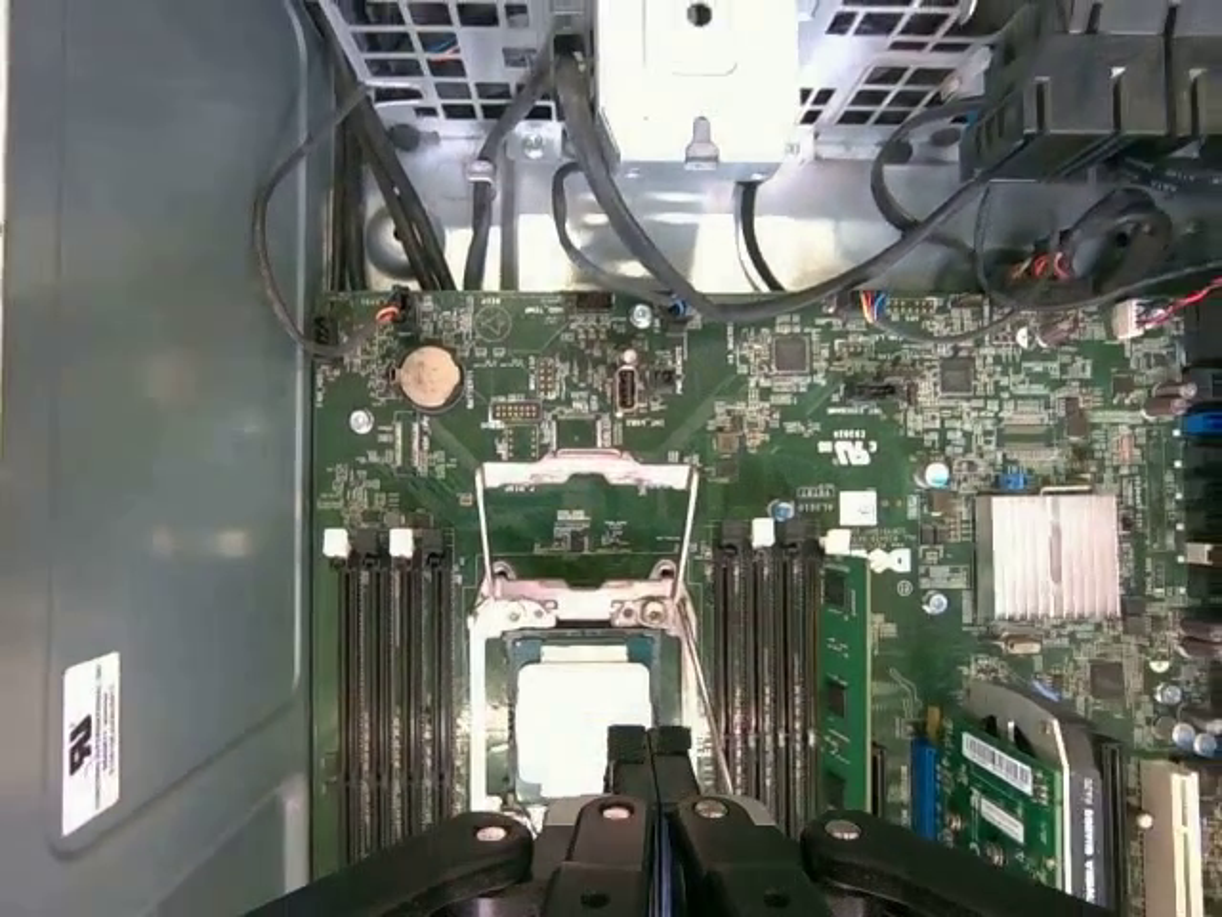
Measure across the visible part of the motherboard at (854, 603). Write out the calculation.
True size ≈ 29.8 cm
Endpoints: (314, 579), (1180, 618)
Size in the image = √((1180 − 314)² + (618 − 579)²) = 867 px
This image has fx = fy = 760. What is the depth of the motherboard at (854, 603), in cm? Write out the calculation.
Depth = focal length × true size / size in the image = 760 × 29.8 / 867 = 26.1 cm
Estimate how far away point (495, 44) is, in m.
0.22
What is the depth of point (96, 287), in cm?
13.8
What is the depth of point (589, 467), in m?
0.25
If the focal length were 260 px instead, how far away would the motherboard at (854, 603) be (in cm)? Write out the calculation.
Depth = focal length × true size / size in the image = 260 × 29.8 / 867 = 8.9 cm
